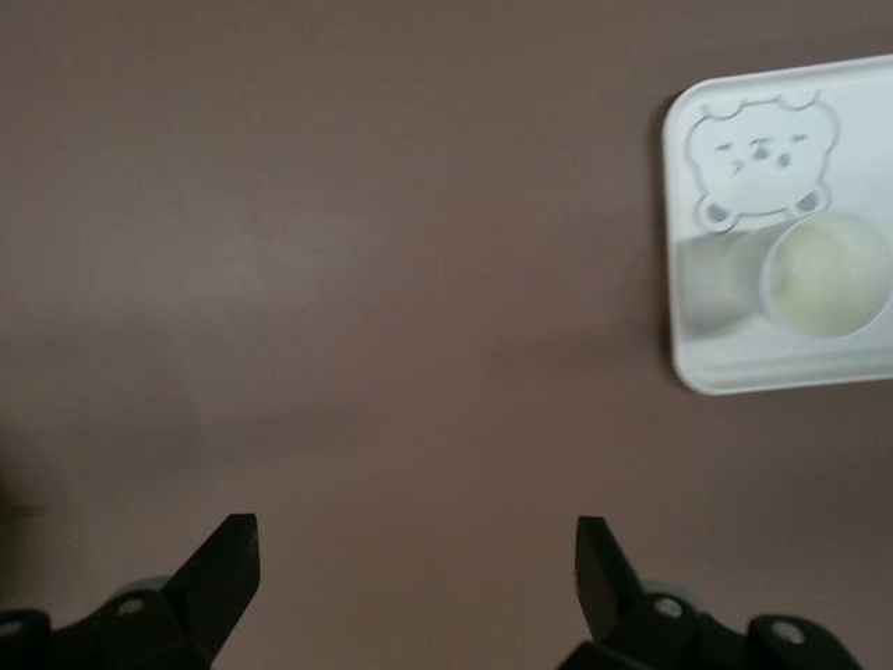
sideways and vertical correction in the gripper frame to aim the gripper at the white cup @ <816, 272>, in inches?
The gripper should go 10.7 in to the right and 3.6 in up.
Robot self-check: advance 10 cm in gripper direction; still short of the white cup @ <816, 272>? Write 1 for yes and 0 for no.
1
